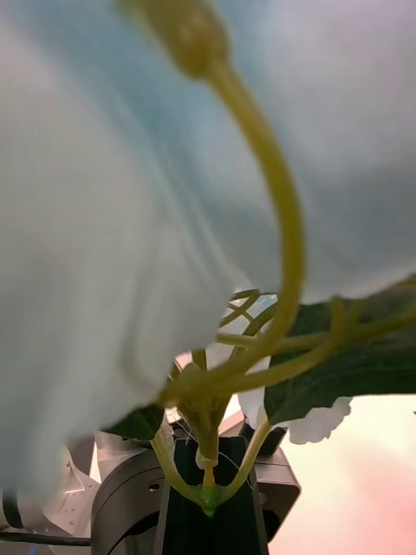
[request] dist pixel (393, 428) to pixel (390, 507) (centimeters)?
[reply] ~10.6 centimeters
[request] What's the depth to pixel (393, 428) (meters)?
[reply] Somewhere near 0.450 meters.
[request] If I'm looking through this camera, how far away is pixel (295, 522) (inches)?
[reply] That's 15.9 inches.
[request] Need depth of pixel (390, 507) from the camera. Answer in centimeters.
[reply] About 37.1 centimeters.
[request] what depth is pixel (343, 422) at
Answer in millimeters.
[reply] It's 496 millimeters away.
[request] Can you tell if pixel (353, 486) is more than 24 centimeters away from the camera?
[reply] yes
